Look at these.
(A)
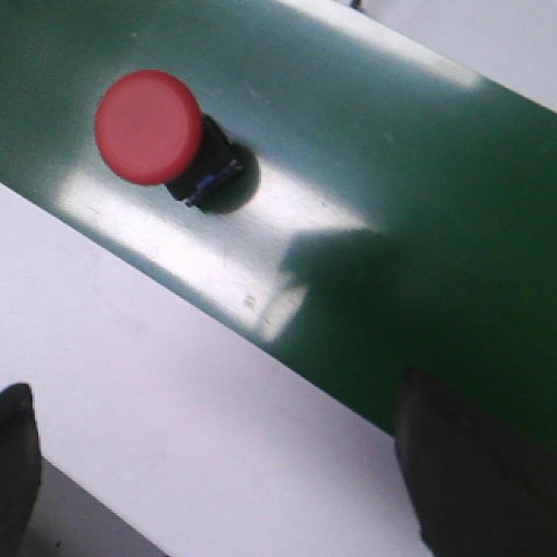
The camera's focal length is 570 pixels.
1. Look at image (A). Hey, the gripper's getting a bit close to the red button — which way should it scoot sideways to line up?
left
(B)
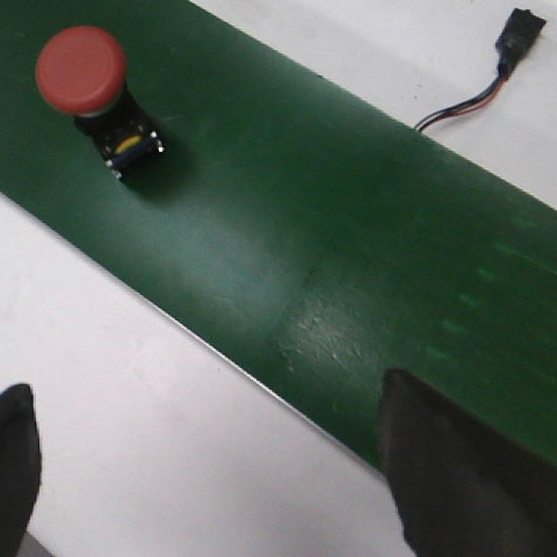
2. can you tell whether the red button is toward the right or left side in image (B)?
left
